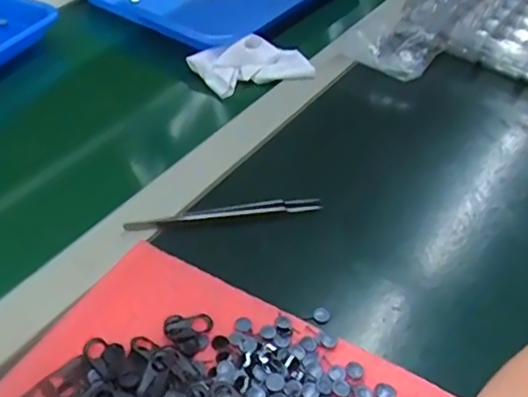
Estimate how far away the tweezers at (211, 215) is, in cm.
44.0
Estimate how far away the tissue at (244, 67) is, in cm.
60.2
